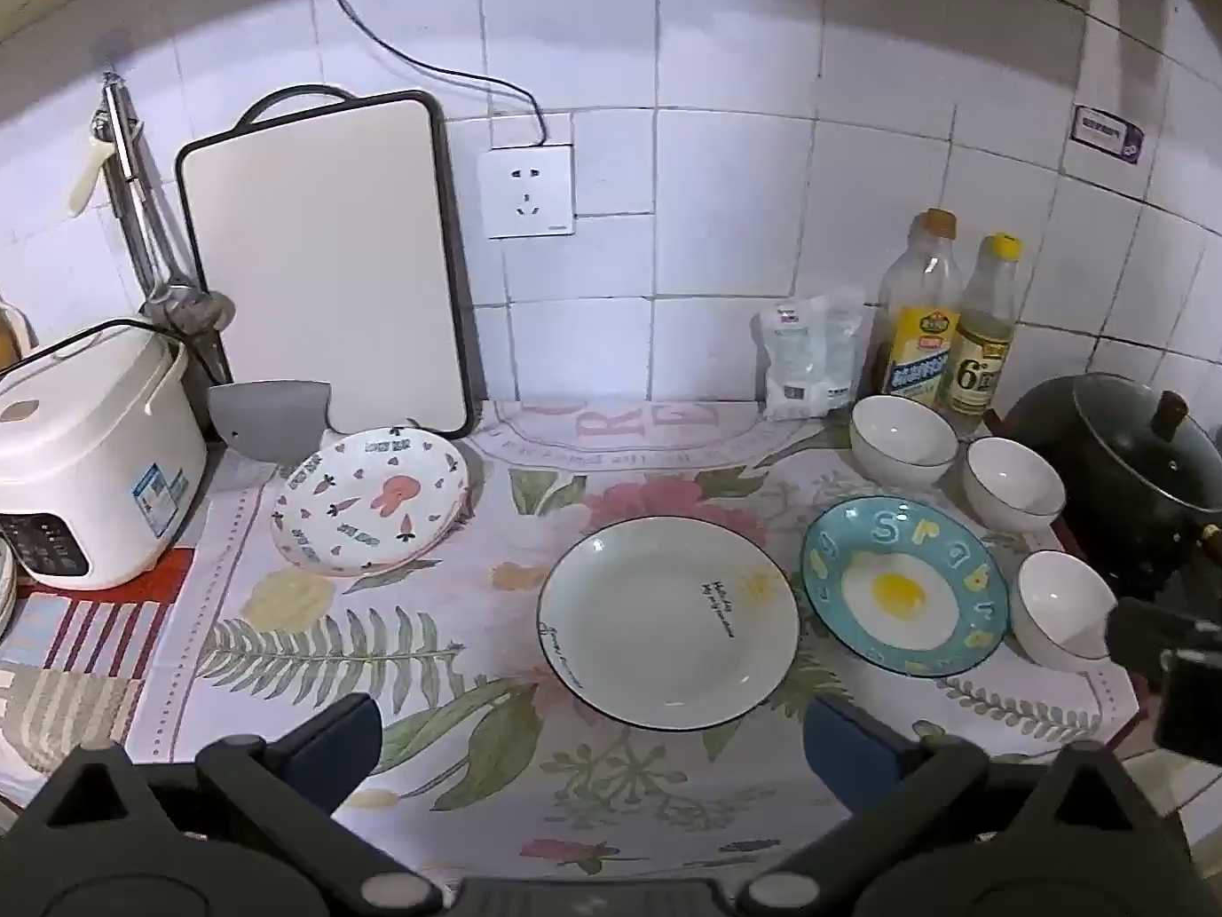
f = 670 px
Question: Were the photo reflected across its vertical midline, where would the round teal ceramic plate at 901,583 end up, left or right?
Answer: left

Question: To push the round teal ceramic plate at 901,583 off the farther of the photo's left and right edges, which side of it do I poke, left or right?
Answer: right

